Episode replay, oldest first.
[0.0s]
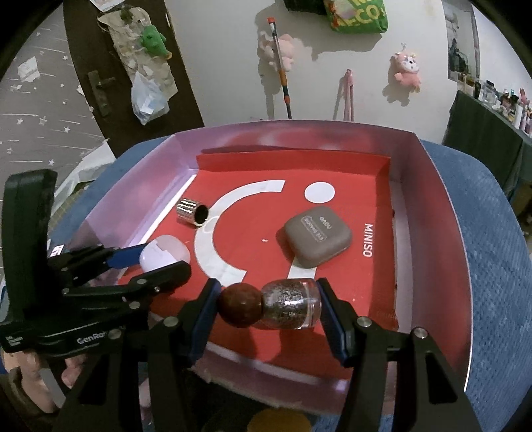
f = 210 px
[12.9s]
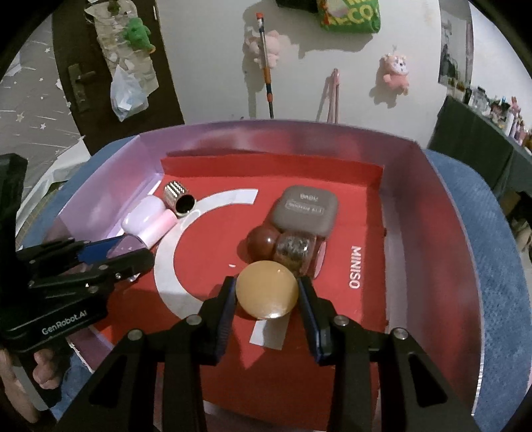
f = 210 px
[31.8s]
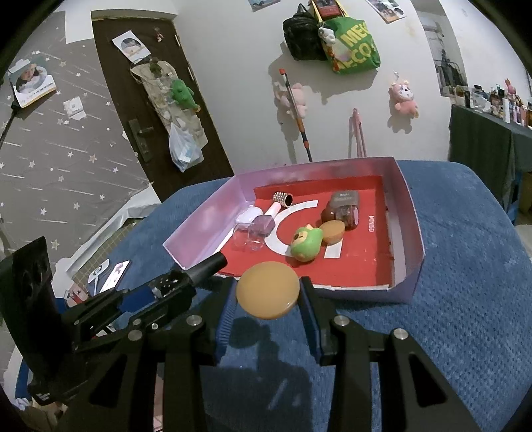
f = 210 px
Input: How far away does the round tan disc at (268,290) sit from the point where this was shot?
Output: 4.4 inches
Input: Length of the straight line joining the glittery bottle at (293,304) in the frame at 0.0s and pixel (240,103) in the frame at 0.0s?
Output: 57.4 inches
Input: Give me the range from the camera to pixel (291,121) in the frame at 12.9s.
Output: 6.3 inches
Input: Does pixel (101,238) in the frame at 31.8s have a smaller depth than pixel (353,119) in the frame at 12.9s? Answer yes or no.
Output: Yes
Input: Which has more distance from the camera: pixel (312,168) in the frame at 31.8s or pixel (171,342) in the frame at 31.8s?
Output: Pixel (312,168) in the frame at 31.8s
